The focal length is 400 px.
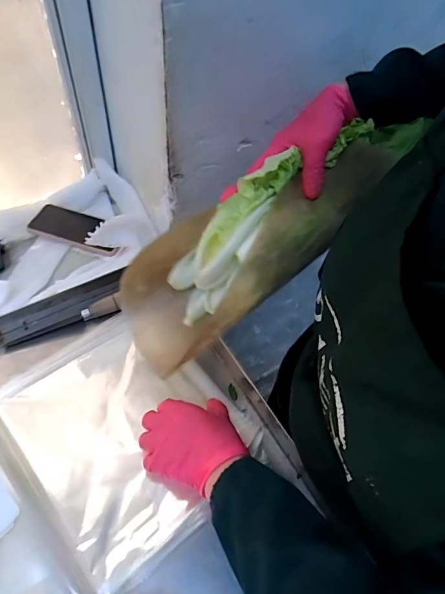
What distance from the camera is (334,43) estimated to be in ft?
1.589

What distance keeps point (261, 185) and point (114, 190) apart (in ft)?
1.198

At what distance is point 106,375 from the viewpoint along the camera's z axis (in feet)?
1.715

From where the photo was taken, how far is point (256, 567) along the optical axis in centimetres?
30.8

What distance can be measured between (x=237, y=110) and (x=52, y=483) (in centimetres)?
48.9

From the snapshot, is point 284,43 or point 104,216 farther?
point 104,216

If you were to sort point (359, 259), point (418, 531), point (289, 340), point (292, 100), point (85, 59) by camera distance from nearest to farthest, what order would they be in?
1. point (418, 531)
2. point (359, 259)
3. point (292, 100)
4. point (85, 59)
5. point (289, 340)

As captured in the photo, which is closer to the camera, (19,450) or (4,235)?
(19,450)

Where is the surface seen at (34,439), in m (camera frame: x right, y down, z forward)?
(-0.220, 0.166, 0.465)

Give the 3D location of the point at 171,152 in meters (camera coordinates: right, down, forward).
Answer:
(-0.062, -0.177, 0.485)

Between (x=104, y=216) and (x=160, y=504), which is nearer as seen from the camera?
(x=160, y=504)

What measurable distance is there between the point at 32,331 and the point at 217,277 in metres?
0.308

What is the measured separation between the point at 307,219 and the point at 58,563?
437 mm

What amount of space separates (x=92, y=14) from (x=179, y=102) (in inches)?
12.95

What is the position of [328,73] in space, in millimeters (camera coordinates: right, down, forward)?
(136, -287, 510)

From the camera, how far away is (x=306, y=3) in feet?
1.470

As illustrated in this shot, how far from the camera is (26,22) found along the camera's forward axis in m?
0.541

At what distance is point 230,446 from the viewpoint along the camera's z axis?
1.342 feet

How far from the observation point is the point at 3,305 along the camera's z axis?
56.8 cm

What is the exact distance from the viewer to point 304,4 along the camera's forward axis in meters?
0.447

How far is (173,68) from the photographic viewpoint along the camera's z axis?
408 mm

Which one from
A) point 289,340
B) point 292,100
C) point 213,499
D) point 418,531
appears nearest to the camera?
point 418,531

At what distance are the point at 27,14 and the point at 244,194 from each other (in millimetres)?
409
